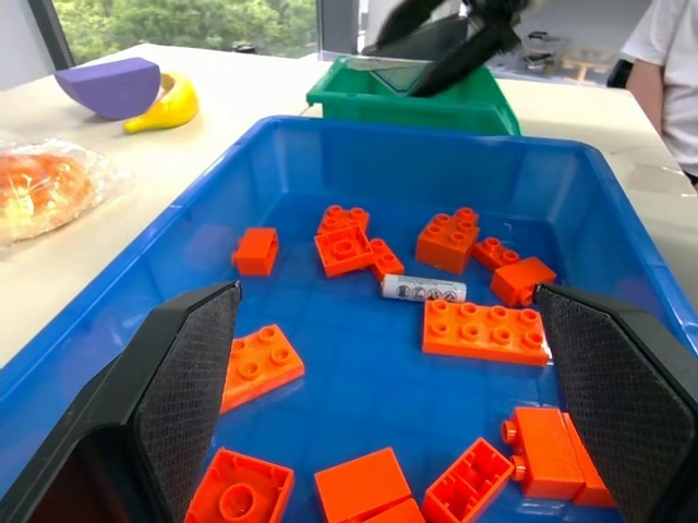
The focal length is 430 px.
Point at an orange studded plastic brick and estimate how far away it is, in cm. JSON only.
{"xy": [345, 250], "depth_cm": 26.9}
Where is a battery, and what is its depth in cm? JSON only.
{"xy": [400, 288], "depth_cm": 24.0}
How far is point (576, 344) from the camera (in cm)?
8.4
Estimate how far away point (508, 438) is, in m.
0.17
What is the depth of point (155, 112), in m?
0.45
